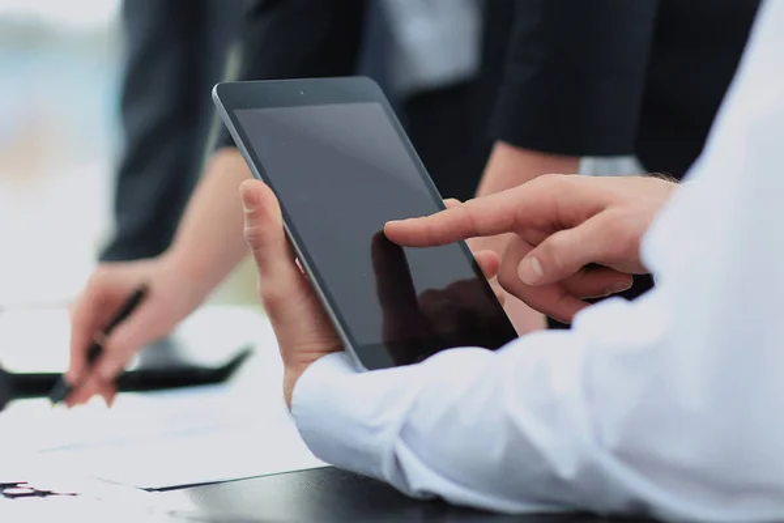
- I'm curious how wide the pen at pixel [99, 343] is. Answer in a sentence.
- To grasp the pen at pixel [99, 343], the gripper must open about 1.0 cm.
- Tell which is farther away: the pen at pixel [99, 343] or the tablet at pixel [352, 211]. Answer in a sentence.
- Of the pen at pixel [99, 343] and the tablet at pixel [352, 211], the more remote from the camera is the pen.
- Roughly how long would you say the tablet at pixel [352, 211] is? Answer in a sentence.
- The span of the tablet at pixel [352, 211] along its longest direction is 18.7 cm.
